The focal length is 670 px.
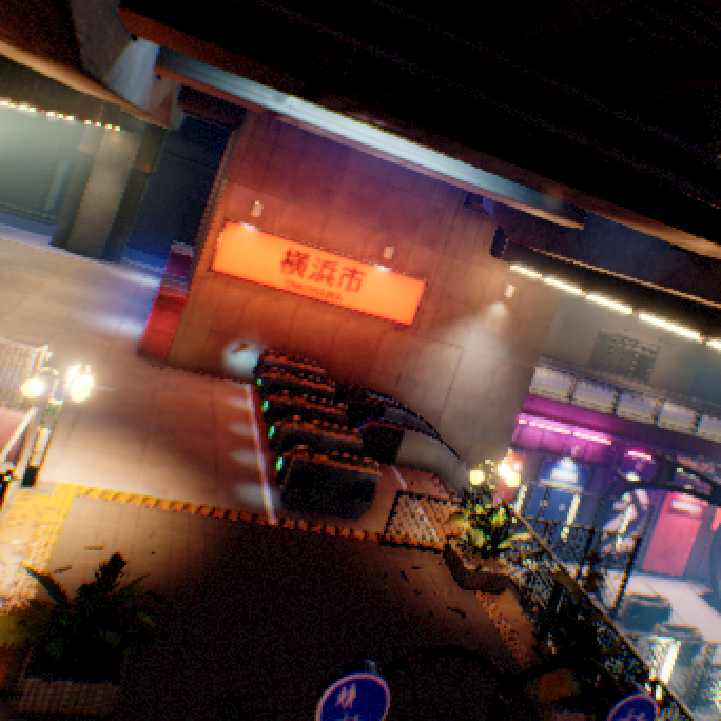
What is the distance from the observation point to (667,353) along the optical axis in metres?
55.5

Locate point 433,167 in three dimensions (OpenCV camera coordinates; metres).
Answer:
(1.55, -4.13, 13.82)

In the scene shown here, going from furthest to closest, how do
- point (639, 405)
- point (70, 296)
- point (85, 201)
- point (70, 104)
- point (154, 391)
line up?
point (639, 405) → point (85, 201) → point (70, 296) → point (154, 391) → point (70, 104)

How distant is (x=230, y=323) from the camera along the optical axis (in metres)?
21.7

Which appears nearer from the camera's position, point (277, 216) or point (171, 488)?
point (171, 488)

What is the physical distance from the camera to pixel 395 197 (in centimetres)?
2154

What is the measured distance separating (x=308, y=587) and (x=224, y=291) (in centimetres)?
1109

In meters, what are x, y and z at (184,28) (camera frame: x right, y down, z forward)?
(-1.97, -3.73, 7.32)

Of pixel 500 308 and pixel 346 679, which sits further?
pixel 500 308

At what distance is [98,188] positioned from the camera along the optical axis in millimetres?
32009

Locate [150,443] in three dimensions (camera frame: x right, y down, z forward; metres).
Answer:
(-4.47, 1.64, 16.10)

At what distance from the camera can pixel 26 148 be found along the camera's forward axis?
40.9 meters

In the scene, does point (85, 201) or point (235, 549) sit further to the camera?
point (85, 201)

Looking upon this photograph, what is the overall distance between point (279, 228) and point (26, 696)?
1468 cm

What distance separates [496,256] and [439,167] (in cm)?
884

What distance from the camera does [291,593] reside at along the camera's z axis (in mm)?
12305

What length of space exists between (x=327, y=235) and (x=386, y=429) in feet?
21.5

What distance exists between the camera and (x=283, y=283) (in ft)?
70.4

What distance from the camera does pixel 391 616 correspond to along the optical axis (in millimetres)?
12482

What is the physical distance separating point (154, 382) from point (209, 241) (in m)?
4.37

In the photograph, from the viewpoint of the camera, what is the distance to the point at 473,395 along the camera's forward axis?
2427 centimetres

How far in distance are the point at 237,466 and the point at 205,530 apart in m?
2.95

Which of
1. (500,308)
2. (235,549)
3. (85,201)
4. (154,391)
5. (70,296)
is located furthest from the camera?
(85,201)
